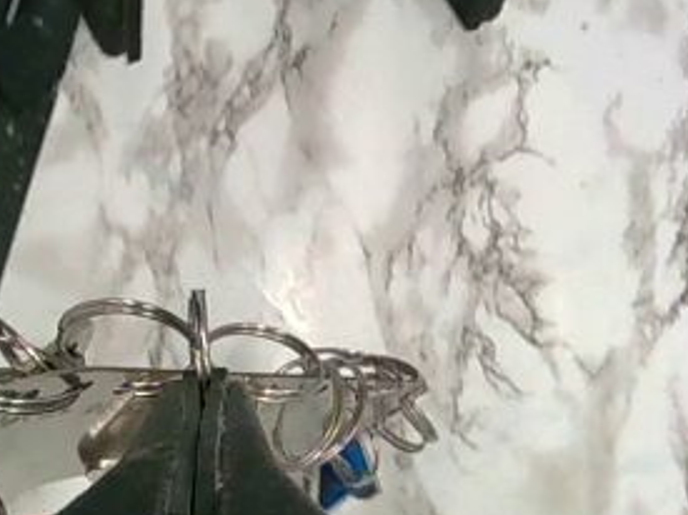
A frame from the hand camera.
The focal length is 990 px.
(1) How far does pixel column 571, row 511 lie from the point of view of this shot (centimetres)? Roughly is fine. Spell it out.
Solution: Forty centimetres.
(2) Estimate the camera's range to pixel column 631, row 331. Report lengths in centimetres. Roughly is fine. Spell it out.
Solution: Forty-four centimetres.
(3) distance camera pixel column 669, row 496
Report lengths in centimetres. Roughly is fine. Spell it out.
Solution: Forty-two centimetres.
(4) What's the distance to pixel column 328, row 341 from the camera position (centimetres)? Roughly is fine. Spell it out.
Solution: Forty-one centimetres.
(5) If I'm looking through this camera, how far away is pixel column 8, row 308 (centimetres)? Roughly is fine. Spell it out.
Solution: Thirty-eight centimetres.
